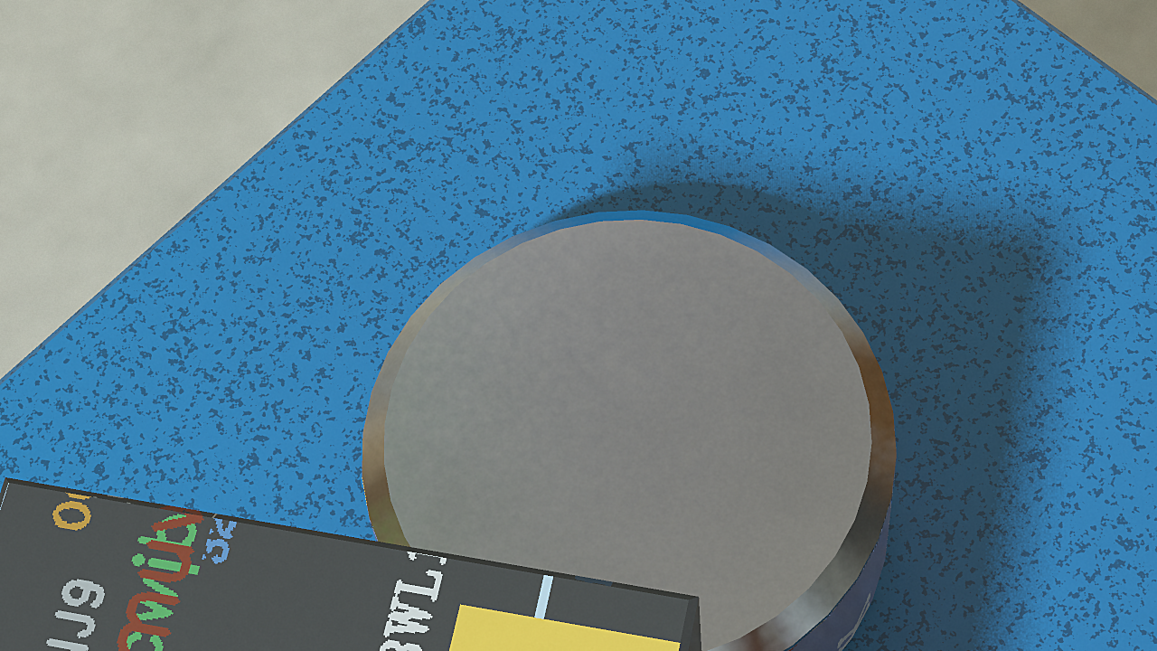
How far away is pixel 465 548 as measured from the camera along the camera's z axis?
0.42 metres

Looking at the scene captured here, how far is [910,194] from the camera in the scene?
486mm

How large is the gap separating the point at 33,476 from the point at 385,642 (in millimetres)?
230

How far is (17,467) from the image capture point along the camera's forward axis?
47.2cm

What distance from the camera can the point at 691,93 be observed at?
49.8 centimetres

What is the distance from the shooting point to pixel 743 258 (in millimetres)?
443

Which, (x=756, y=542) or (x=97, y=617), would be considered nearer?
(x=97, y=617)

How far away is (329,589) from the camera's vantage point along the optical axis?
10.10 inches

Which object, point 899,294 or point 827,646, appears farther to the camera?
point 899,294

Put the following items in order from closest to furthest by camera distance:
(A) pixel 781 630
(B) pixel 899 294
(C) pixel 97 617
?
(C) pixel 97 617, (A) pixel 781 630, (B) pixel 899 294

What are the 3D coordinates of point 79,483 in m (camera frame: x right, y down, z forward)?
(-0.086, 0.027, 0.470)

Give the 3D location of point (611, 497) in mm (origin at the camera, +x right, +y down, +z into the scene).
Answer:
(5, 27, 425)

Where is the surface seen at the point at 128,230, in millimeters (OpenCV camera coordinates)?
(-247, -52, 1497)

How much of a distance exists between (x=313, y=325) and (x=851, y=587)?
115 mm

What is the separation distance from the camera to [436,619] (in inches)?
10.02

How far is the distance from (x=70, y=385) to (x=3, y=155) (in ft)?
3.53

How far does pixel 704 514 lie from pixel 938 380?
0.217ft

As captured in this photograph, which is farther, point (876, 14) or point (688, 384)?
point (876, 14)

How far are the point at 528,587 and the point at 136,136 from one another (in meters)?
1.30

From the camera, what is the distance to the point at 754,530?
421 millimetres

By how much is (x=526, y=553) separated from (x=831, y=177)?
106mm

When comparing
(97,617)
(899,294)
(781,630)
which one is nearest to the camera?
(97,617)

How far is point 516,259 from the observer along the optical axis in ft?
1.46
